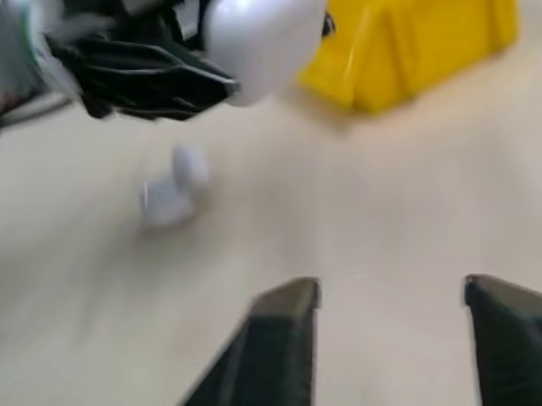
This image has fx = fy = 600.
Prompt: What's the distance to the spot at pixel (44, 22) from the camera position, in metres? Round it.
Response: 0.28 m.

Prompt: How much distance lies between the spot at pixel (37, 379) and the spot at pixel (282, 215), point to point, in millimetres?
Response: It comes to 166 mm.

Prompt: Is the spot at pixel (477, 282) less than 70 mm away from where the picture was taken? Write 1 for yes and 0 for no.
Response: 0

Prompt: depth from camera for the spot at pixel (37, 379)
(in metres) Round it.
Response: I'd say 0.33 m.

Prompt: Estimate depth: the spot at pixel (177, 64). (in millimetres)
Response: Somewhere near 212 mm.

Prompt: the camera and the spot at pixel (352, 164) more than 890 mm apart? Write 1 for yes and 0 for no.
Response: 0

